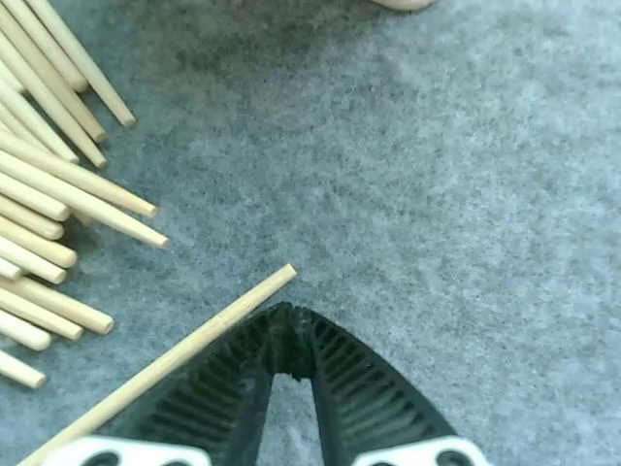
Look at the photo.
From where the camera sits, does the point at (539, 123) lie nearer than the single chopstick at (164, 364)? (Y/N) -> N
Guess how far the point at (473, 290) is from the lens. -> 14.3 centimetres
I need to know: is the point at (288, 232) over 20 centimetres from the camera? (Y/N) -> N
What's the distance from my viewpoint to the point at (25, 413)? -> 13.1 centimetres
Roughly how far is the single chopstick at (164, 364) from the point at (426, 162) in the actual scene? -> 10.6 centimetres
